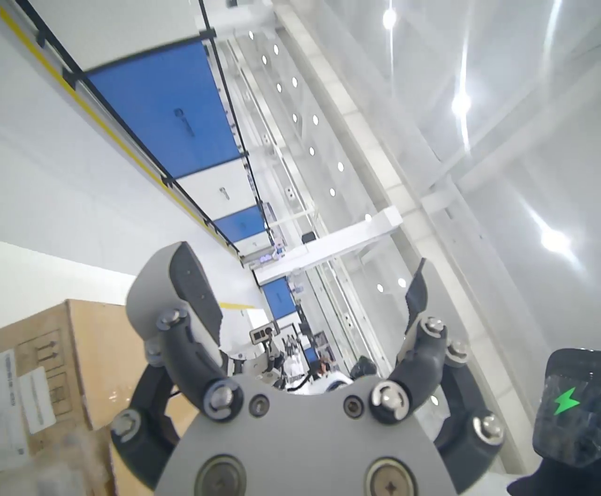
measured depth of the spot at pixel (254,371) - 0.429 m
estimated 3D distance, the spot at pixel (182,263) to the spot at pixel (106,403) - 0.200 m
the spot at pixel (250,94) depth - 6.932 m
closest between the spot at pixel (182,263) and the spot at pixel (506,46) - The spot at pixel (182,263)
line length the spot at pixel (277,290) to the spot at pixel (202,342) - 7.154 m
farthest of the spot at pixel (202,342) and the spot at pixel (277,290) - The spot at pixel (277,290)
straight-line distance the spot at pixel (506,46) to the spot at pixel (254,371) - 4.846 m
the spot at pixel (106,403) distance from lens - 0.181 m
